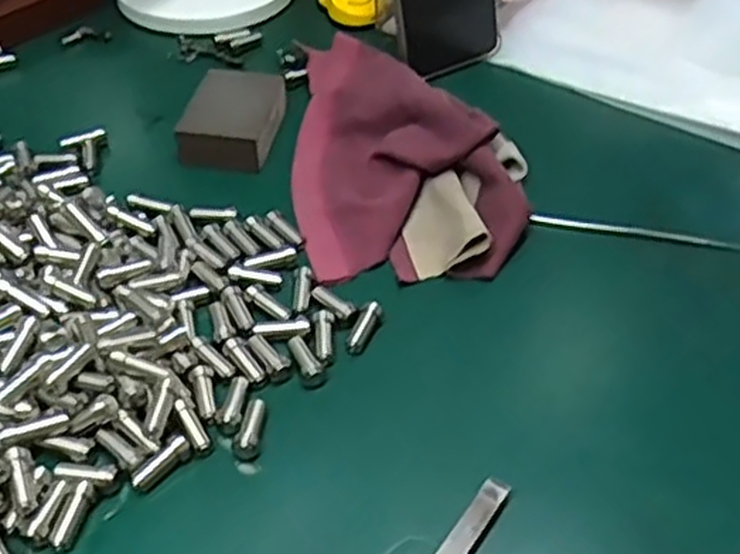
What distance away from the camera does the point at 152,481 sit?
13.76 inches

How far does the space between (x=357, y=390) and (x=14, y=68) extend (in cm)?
38.3

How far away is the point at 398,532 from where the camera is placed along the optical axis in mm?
339

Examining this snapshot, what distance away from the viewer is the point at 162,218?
0.47 m

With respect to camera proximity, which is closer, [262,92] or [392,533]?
[392,533]

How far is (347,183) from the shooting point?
1.589 feet

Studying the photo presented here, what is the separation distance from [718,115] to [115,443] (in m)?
0.42

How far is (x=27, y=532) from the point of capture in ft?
1.08

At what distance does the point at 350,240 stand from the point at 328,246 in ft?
0.04

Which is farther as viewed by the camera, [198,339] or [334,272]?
[334,272]

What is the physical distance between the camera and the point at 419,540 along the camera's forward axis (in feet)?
1.09

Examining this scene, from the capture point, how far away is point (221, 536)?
0.34m

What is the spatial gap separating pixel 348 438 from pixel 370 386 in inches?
1.22

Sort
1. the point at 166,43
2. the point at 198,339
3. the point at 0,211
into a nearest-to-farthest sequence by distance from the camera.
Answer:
the point at 198,339
the point at 0,211
the point at 166,43

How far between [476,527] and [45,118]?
0.40 m

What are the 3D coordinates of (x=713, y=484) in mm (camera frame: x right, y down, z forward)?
(175, 106, 431)

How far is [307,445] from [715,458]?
0.21 m

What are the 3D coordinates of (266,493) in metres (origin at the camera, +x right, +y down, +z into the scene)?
(-0.044, 0.092, 0.357)

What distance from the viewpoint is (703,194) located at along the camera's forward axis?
0.50 m

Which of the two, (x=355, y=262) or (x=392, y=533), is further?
(x=355, y=262)

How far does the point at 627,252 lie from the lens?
44.0 centimetres

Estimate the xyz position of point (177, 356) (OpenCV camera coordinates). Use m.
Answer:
(-0.089, 0.037, 0.393)

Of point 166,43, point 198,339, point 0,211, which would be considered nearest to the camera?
point 198,339
